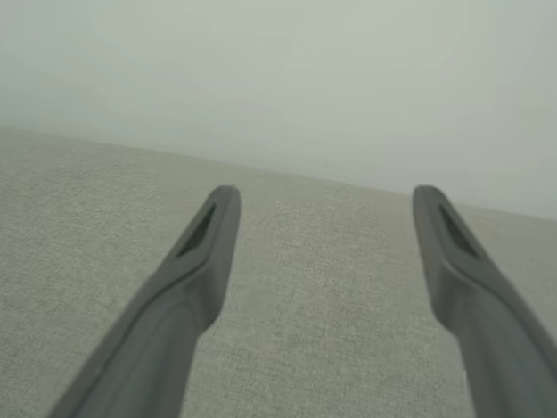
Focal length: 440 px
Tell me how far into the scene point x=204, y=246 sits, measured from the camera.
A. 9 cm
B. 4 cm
A
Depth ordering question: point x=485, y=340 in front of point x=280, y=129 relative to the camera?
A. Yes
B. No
A
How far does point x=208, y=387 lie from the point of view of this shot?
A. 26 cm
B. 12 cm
A
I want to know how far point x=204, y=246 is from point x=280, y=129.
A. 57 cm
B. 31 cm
A
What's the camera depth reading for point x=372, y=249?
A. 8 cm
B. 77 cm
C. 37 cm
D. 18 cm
C
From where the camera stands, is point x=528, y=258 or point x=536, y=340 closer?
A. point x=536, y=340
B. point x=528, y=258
A
